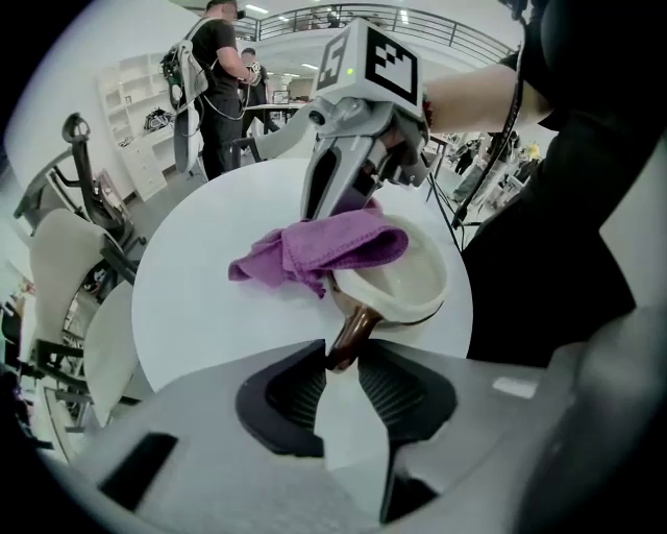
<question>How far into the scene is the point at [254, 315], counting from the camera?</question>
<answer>About 14.6 centimetres</answer>
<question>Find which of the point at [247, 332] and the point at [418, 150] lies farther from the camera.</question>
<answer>The point at [247, 332]</answer>
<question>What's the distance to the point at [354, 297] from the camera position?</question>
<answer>About 10.4 centimetres</answer>
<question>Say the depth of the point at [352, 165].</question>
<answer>About 9.6 centimetres</answer>
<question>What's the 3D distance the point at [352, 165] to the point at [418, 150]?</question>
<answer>About 6.2 centimetres</answer>
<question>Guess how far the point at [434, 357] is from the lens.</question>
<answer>About 6.6 centimetres</answer>
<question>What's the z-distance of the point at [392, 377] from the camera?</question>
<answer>About 6.9 centimetres</answer>
